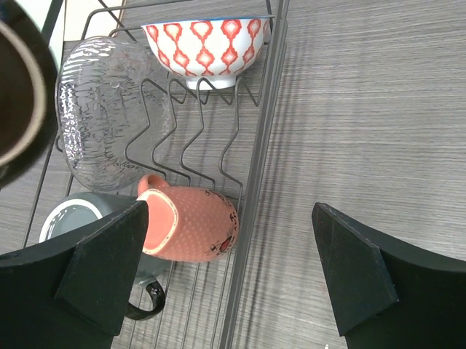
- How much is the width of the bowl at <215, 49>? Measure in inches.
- 2 inches
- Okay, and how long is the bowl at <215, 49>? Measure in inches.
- 4 inches
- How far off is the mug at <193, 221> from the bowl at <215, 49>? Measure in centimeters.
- 14 centimeters
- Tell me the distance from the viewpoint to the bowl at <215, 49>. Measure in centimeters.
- 23 centimeters
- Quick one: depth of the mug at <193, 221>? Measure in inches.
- 8 inches
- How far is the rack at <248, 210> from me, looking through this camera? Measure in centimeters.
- 20 centimeters
